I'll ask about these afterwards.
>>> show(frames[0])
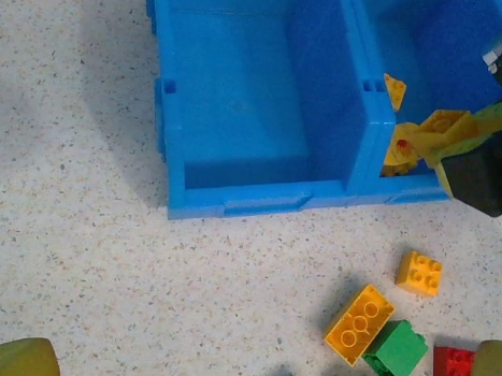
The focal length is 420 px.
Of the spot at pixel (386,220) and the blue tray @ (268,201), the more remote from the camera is the spot at pixel (386,220).
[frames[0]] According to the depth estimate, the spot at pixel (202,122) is 39.5 centimeters from the camera.
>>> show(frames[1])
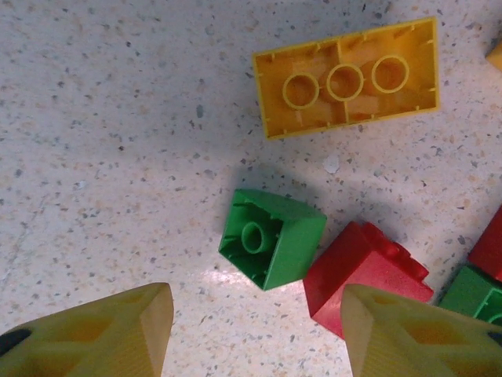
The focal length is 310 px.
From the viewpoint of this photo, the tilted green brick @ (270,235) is 12.3 centimeters away.
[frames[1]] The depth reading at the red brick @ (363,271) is 11.7 centimeters.
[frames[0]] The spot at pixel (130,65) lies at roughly 40.2 centimeters from the camera.
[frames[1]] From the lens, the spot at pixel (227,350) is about 16.5 centimeters away.
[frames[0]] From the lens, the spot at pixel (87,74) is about 38.9 centimeters away.
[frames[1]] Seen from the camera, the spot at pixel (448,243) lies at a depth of 14.4 centimeters.
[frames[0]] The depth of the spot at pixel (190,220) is 36.1 centimeters.
